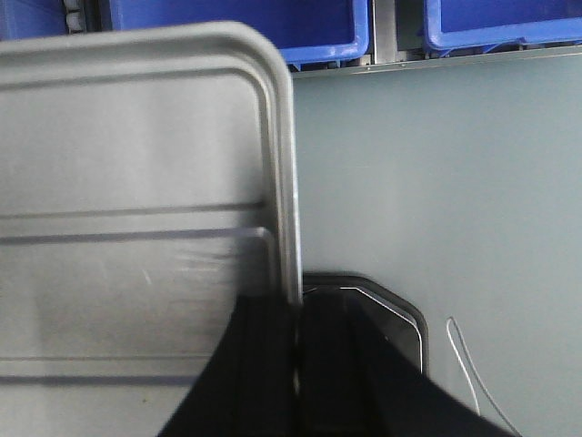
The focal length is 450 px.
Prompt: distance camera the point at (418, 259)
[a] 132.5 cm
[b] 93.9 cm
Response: [b]

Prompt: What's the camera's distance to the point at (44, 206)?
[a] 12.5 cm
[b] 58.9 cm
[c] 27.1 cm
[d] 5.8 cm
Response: [a]

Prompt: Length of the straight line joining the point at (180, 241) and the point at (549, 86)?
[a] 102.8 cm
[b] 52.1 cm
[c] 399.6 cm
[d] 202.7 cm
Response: [a]

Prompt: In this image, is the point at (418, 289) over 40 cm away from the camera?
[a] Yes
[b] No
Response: [a]

